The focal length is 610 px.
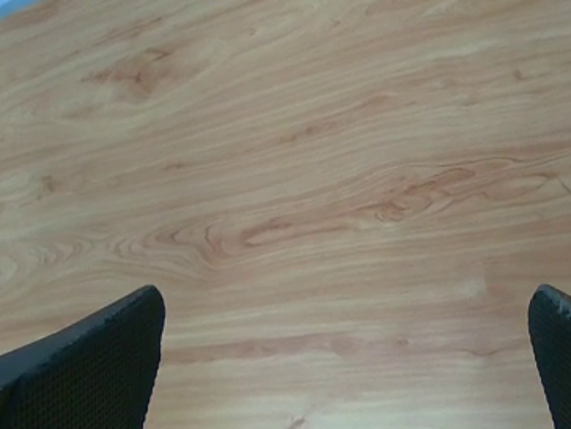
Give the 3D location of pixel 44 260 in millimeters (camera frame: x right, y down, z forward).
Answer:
(-254, 49, 678)

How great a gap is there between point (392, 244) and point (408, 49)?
0.514ft

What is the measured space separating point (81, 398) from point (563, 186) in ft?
1.197

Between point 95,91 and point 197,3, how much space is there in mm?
154

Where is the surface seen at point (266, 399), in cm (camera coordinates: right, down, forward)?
(-1.4, 14.9, 49.3)

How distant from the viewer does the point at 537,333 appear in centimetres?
14.0

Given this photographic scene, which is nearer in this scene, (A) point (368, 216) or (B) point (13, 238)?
(A) point (368, 216)

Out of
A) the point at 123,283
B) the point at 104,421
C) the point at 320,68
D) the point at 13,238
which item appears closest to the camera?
the point at 104,421

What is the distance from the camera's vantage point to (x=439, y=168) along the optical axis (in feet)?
1.460

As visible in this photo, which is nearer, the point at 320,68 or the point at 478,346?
the point at 478,346

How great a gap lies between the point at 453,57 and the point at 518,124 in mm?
77

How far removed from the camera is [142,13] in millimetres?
664

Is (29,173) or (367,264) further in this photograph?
(29,173)

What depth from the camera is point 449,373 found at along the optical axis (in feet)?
1.361

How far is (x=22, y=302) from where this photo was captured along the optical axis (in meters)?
0.685

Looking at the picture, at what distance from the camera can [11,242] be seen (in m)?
0.715

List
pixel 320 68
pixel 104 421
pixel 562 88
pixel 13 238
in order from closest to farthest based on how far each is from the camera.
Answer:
1. pixel 104 421
2. pixel 562 88
3. pixel 320 68
4. pixel 13 238

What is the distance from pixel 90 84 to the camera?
0.690 meters

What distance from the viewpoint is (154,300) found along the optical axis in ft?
0.484

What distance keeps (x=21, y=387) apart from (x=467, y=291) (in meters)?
0.368

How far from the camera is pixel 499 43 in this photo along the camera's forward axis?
1.428 ft

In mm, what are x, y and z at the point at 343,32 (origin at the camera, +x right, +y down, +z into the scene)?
(50, -155, 516)

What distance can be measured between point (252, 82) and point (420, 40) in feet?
0.535
